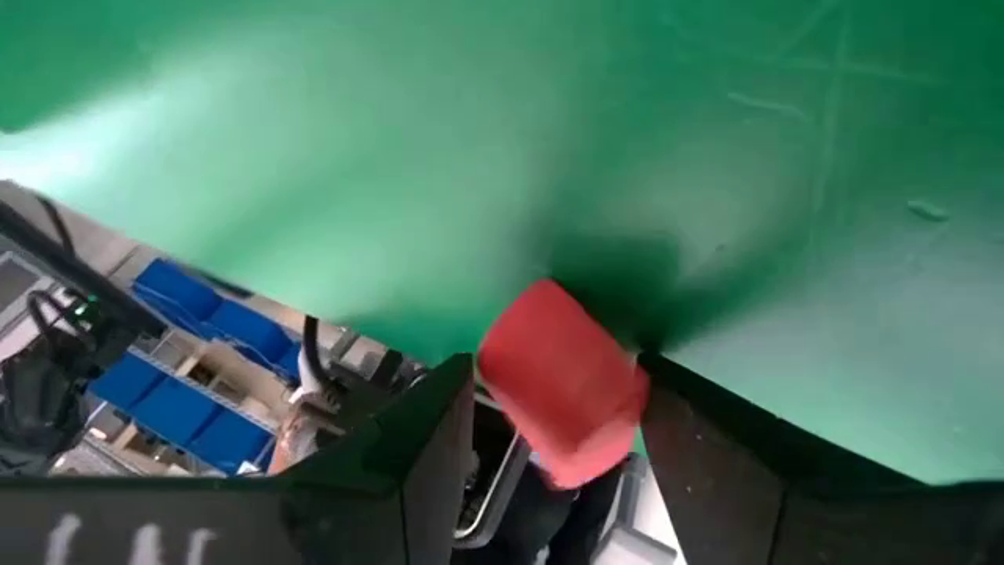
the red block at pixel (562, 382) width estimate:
3 cm
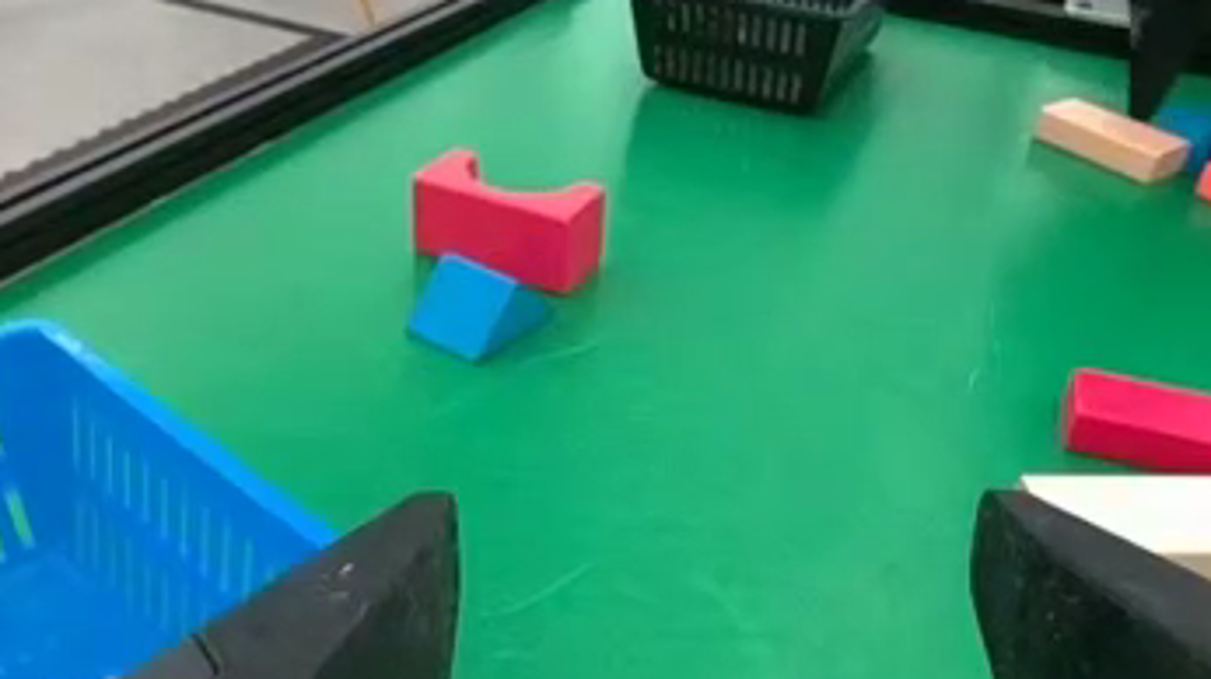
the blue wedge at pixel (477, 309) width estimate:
3 cm
